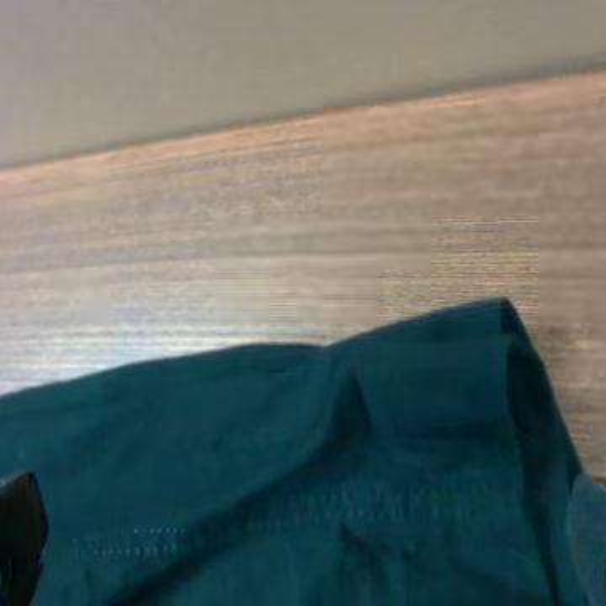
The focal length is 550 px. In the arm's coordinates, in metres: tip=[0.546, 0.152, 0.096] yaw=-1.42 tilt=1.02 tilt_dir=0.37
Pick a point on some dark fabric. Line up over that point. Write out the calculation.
Dark fabric: pixel (268, 473)
Spot straight below the gripper: (424, 567)
Offset right in the image: about -0.056 m
Offset up in the image: about 0.034 m
Image right, in the arm's axes = (cos(yaw), sin(yaw)) = (cos(-1.42), sin(-1.42)) = (0.150, -0.989)
Image up, in the arm's axes = (-sin(yaw), cos(yaw)) = (0.989, 0.150)
Move = offset right * image right + offset up * image up = -0.056 * (0.150, -0.989) + 0.034 * (0.989, 0.150) = (0.025, 0.060) m
Goal = tip + move = (0.546, 0.152) + (0.025, 0.060) = (0.571, 0.212) m
Distance to move = sqrt(0.025^2 + 0.060^2) = 0.065 m
Lined up before the move (within 0.02 m)? 0.065 >= 0.02, so no
